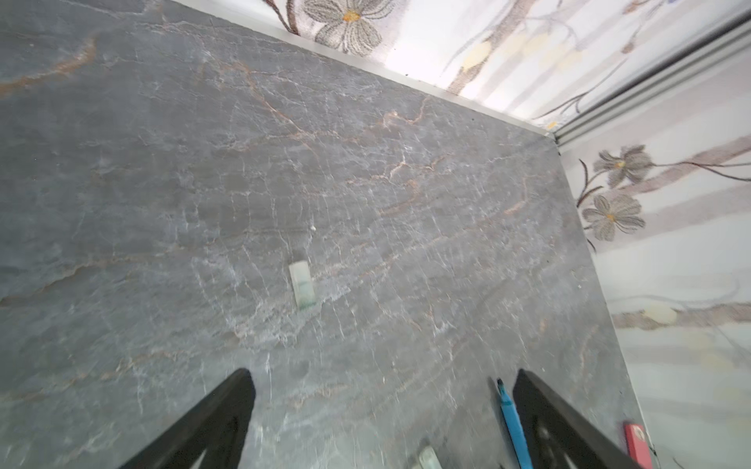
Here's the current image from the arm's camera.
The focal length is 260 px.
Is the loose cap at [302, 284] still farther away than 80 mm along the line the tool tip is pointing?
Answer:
yes
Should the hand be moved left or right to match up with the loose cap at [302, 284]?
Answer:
It's left for the loose cap at [302, 284].
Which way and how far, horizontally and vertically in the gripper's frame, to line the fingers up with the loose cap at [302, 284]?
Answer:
It's 67 mm to the left and 49 mm down in the gripper's frame.
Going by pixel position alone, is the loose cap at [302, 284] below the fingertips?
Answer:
No.
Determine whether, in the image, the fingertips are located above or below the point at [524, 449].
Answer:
In the image, the fingertips are above the point at [524, 449].
